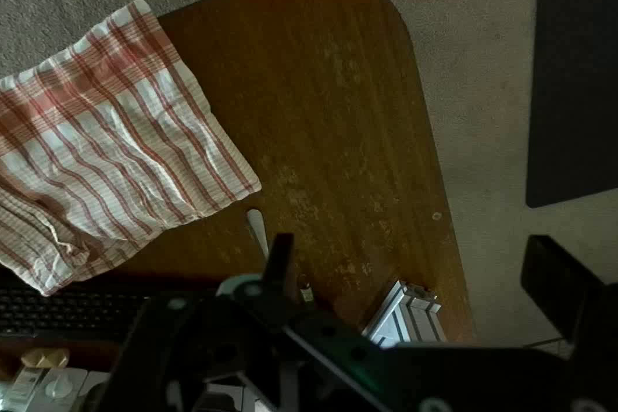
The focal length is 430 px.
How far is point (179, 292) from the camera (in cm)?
70.5
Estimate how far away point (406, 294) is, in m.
0.747
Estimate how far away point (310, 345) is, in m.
0.087
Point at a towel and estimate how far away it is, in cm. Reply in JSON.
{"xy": [108, 132], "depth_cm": 53.6}
